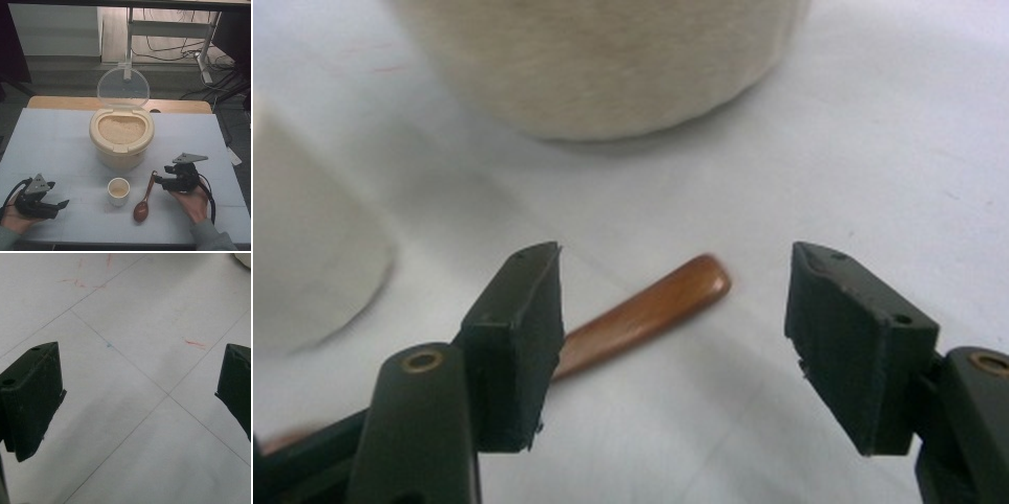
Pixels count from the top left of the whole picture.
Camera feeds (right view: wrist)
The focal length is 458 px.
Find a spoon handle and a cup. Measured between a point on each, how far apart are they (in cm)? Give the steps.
Spoon handle: at (652, 305), depth ≈ 14.4 cm
Cup: at (275, 261), depth ≈ 12.9 cm
Offset across the image ≈ 10.9 cm
Depth offset = 14.4 - 12.9 = 1.5 cm
Distance = √(offset across the image² + depth offset²) = √(10.9² + 1.5²) = 11.0 cm
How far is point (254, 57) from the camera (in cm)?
27.6
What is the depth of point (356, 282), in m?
0.155
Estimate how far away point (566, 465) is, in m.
0.128
